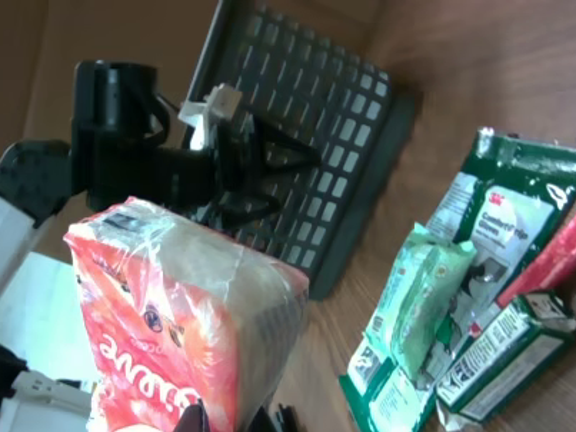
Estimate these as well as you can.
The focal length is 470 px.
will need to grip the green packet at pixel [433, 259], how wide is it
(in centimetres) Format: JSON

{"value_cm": 5.4}

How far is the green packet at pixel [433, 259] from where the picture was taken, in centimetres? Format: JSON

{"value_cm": 37.9}

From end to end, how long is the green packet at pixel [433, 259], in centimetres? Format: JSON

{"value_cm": 11.0}

